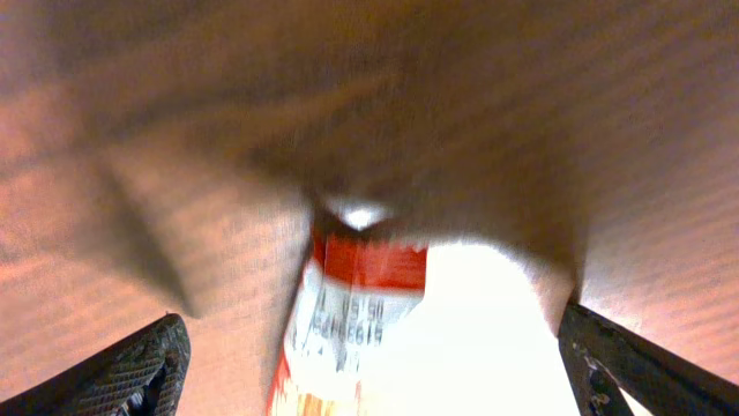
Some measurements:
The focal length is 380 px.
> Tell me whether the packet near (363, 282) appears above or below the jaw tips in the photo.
above
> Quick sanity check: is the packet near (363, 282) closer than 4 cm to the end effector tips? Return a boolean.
true
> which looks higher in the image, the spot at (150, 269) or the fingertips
the spot at (150, 269)
